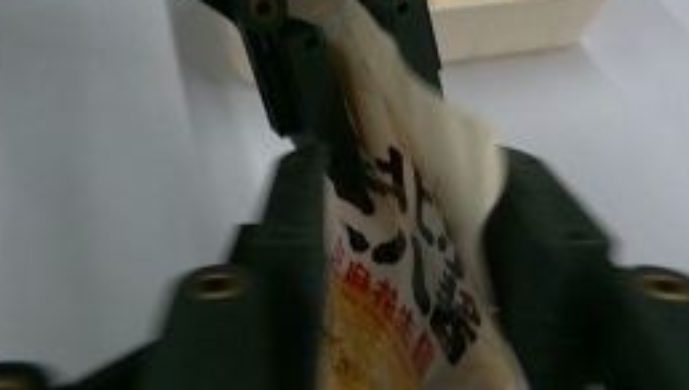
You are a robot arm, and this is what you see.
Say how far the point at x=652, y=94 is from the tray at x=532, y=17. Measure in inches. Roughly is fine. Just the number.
4
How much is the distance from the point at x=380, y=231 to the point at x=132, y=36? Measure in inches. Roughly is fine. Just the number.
10
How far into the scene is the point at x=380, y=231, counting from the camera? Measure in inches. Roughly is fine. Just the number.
4
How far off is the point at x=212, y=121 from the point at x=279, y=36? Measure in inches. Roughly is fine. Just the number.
8
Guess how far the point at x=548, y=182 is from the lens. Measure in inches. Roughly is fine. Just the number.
3
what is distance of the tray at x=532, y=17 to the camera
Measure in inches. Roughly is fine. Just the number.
12
